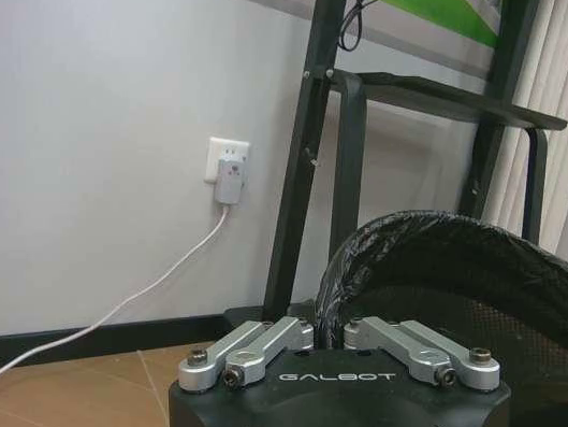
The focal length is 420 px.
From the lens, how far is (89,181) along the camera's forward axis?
72.5cm

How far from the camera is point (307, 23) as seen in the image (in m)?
0.842

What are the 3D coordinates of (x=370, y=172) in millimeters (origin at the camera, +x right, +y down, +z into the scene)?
(213, -100, 1032)

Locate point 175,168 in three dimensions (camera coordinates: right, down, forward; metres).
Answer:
(-0.199, -0.083, 0.791)

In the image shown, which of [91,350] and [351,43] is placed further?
[351,43]

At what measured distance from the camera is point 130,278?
2.634 ft

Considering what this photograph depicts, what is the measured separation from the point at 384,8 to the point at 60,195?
2.468ft

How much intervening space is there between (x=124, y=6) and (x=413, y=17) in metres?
0.635

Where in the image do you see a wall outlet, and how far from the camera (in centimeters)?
(221, 150), 81.7 centimeters

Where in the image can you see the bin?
(462, 274)

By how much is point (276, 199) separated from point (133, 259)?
0.311 meters

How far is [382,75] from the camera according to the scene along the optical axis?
636mm

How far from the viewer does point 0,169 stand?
66.0 cm

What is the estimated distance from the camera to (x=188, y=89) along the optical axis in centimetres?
76.4

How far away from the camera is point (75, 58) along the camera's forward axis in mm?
668

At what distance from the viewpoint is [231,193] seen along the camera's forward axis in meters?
0.818

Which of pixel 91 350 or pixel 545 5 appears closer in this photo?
pixel 91 350

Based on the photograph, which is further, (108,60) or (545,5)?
(545,5)

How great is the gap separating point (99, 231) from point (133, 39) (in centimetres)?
33.0
